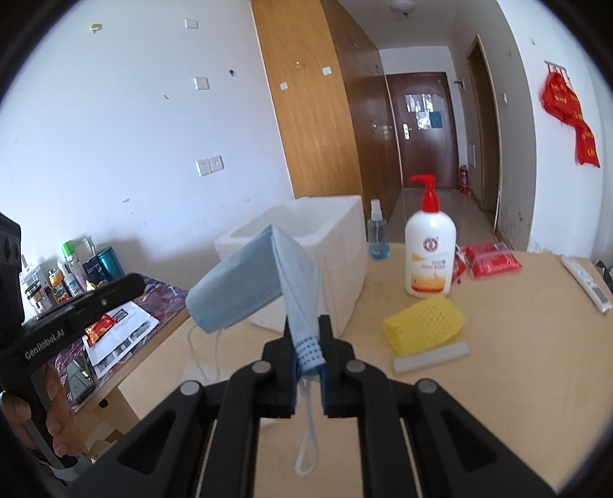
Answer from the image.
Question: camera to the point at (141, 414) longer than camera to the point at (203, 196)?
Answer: No

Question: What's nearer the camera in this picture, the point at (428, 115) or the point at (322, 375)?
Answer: The point at (322, 375)

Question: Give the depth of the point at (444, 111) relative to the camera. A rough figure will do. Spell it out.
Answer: Two thousand six hundred sixty-eight millimetres

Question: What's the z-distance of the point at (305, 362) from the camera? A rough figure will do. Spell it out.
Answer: Eighty-one millimetres

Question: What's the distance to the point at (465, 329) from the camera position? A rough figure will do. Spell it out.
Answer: Two hundred seventy-two millimetres

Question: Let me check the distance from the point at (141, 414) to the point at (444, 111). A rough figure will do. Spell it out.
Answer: Four thousand two hundred ninety-three millimetres

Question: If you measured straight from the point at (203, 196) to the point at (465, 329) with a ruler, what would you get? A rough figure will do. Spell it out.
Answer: One thousand two hundred forty-three millimetres

